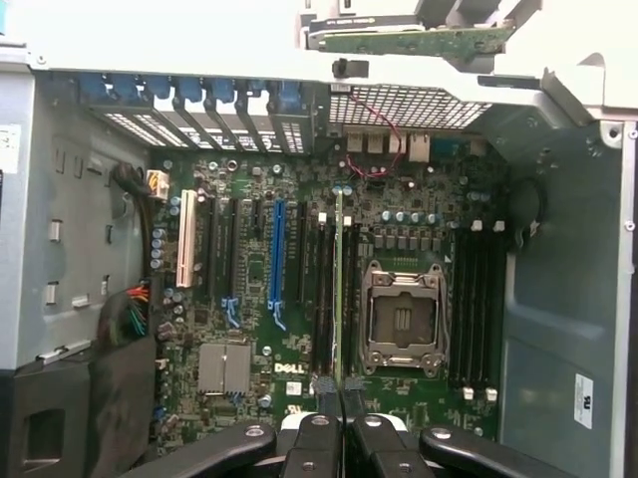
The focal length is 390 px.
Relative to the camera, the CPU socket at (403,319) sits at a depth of 0.35 meters.
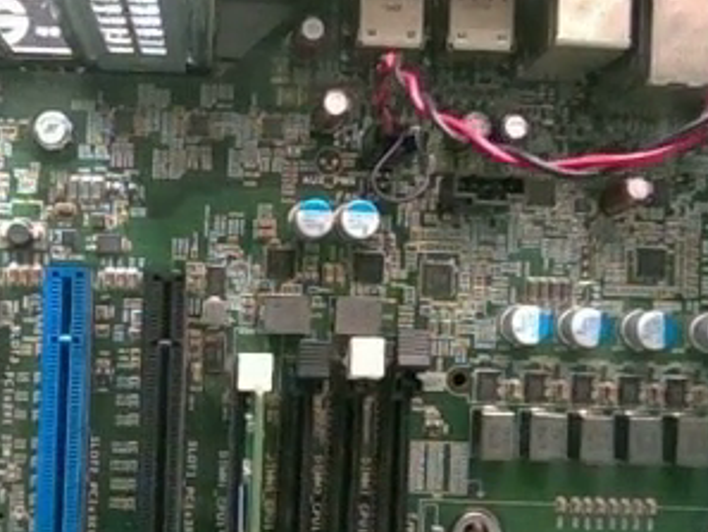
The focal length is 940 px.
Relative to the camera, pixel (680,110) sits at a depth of 0.21 meters.
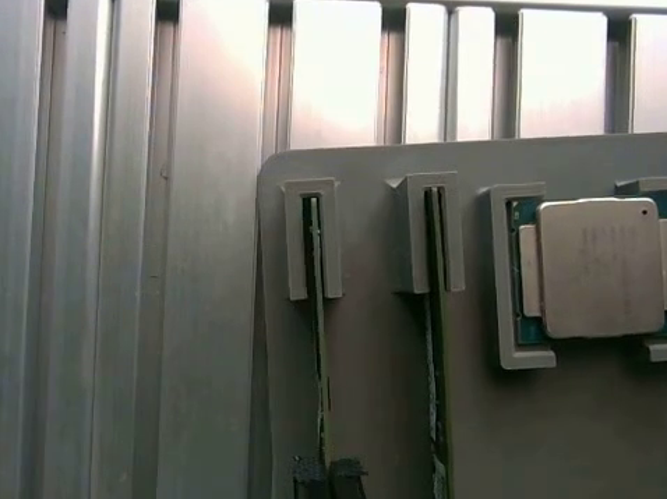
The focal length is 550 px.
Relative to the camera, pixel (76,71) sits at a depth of 0.19 meters.
